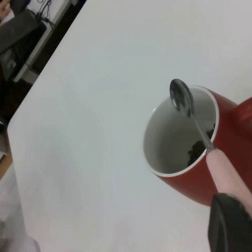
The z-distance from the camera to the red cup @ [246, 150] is 24.7 cm.
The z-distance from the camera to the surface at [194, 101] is 25.9 cm.
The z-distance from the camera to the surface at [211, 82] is 36.9 cm.
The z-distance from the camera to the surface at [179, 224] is 32.6 cm.
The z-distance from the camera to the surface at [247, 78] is 33.5 cm.
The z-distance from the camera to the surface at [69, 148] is 55.0 cm.
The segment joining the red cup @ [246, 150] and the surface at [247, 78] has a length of 11.6 cm.
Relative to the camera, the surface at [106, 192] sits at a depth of 43.0 cm.
